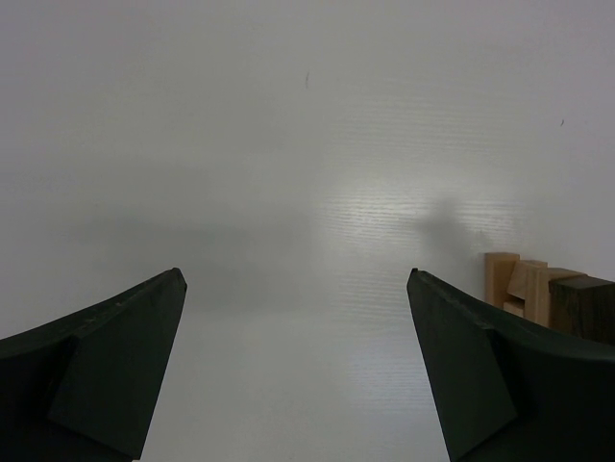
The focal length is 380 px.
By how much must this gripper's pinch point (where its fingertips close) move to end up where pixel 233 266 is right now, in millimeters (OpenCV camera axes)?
(-62, 12, 181)

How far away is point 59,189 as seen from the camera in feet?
1.043

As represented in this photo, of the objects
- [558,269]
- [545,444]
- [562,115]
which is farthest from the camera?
[562,115]

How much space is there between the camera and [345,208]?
0.333 m

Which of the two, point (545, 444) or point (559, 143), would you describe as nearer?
point (545, 444)

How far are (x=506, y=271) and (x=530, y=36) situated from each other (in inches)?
8.33

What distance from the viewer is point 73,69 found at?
313 mm

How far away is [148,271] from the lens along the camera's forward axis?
0.327 m

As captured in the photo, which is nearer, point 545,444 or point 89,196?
point 545,444

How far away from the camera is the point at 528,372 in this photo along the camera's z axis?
6.8cm

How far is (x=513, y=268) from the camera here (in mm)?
332

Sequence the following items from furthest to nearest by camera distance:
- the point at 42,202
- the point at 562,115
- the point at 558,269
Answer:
1. the point at 562,115
2. the point at 42,202
3. the point at 558,269

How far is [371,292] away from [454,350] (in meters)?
0.237

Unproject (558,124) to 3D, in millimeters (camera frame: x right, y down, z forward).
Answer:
(226, -97, 340)

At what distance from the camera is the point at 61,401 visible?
78mm

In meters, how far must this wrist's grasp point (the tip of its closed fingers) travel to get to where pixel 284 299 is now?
0.192

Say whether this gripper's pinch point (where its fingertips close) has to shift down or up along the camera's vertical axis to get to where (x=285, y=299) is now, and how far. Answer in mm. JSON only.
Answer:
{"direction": "down", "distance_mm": 42}

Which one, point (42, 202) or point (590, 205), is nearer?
point (42, 202)

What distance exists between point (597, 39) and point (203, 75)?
0.353 metres

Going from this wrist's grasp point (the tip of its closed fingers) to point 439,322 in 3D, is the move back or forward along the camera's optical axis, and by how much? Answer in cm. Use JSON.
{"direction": "back", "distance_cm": 3.3}

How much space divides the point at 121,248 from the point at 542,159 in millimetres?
384

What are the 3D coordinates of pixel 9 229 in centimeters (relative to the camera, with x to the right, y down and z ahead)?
(-25.7, -0.2, 31.7)

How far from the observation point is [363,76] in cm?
32.7

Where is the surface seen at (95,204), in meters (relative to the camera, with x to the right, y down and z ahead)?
(-0.185, -0.023, 0.320)

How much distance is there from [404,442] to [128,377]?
32.2 centimetres

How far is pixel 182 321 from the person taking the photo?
331 millimetres

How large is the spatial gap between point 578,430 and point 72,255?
36.2cm
